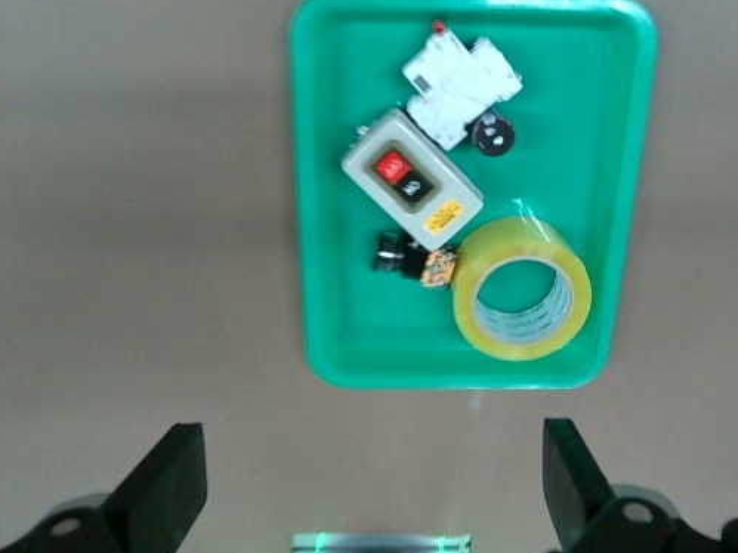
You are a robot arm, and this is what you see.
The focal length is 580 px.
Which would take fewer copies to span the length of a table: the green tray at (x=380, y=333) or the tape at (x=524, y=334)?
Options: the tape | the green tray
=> the green tray
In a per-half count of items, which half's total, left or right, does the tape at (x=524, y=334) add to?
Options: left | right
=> right
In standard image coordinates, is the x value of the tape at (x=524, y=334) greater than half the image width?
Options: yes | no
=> yes
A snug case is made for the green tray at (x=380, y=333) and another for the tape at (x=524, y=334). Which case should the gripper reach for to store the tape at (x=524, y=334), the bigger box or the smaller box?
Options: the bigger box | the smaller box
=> the smaller box
